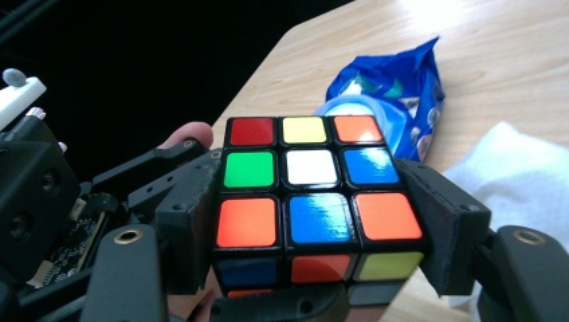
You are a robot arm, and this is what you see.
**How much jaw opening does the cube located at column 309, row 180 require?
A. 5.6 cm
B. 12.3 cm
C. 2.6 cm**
A

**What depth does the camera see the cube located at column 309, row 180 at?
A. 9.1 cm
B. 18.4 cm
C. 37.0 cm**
A

